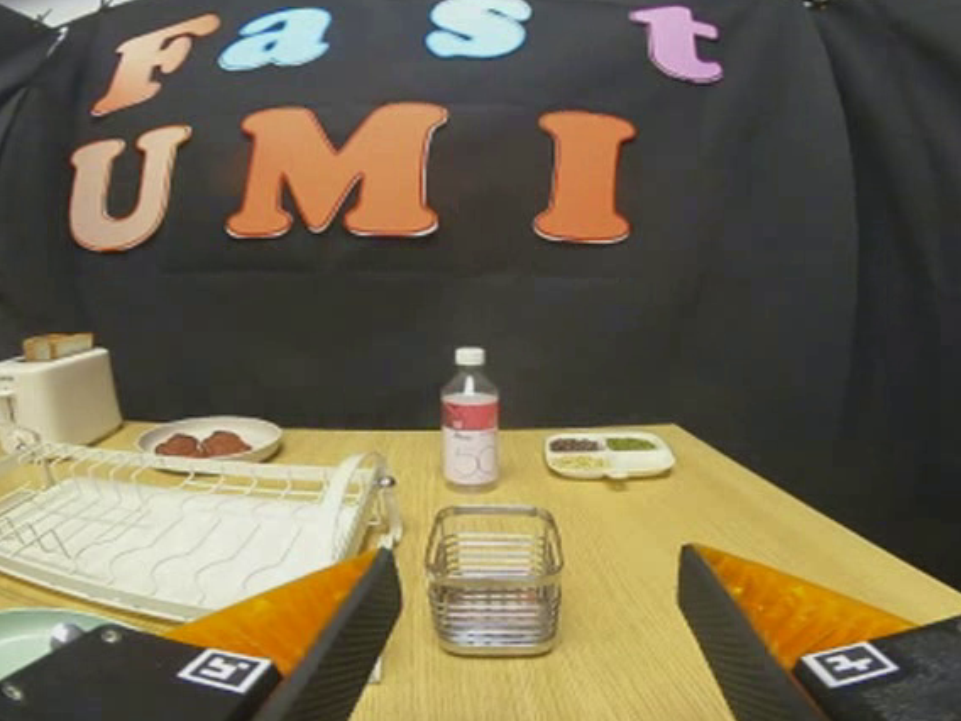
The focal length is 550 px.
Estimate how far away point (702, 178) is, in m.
0.84
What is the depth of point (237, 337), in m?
0.81
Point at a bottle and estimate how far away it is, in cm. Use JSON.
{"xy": [469, 420], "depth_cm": 57.0}
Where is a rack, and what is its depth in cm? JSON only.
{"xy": [136, 523], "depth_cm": 41.2}
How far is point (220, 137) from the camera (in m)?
0.76
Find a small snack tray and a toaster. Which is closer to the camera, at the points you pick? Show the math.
Small snack tray: pixel (609, 454), depth ~ 67.7 cm
Toaster: pixel (53, 393), depth ~ 53.7 cm
Depths: 53.7 < 67.7
Closer to the camera: toaster
